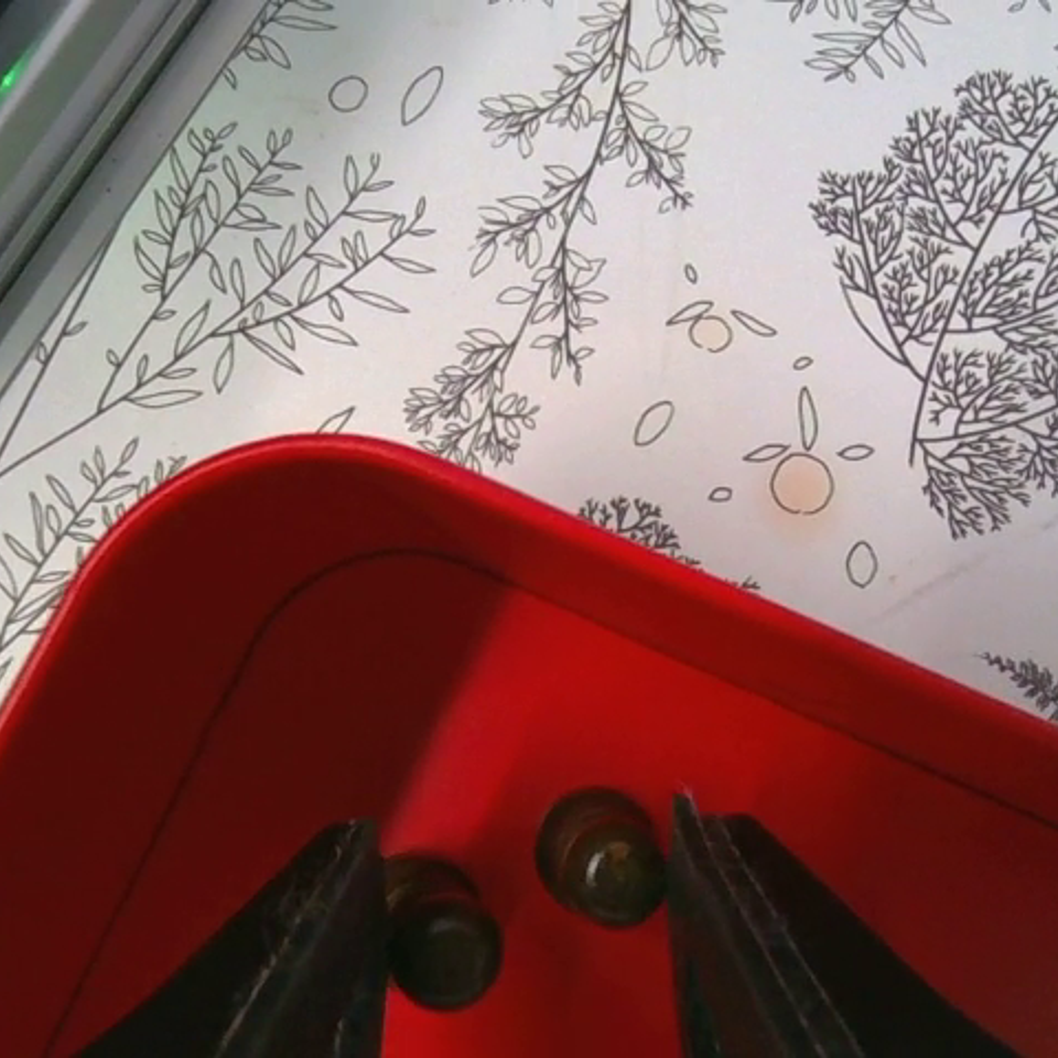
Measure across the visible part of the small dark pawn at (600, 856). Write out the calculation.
True size ≈ 1.6 cm
Opposite edges: (600, 790), (600, 924)
Size in pixels = 924 - 790 = 134 px
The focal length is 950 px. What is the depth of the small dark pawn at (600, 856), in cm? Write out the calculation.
Depth = focal length * true size / size in pixels = 950 * 1.6 / 134 = 11.3 cm
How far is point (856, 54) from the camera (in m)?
0.15
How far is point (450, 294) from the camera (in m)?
0.14
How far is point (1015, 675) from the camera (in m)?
0.13
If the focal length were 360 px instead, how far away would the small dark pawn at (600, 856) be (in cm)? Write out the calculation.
Depth = focal length * true size / size in pixels = 360 * 1.6 / 134 = 4.3 cm
